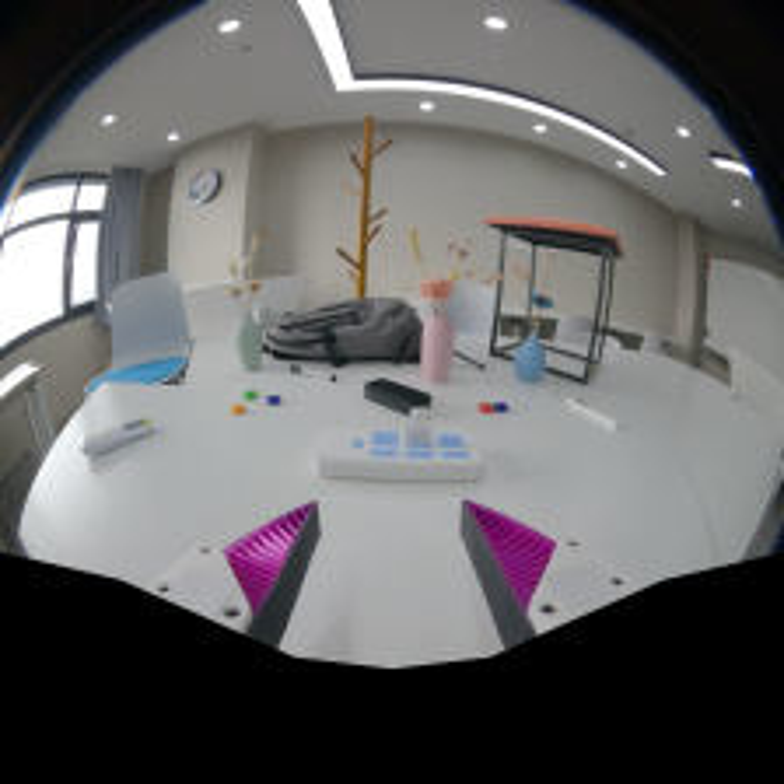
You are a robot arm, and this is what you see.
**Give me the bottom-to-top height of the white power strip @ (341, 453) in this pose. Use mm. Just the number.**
30

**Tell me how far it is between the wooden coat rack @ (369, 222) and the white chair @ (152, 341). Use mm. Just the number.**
1132

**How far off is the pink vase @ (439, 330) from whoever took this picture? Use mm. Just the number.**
681

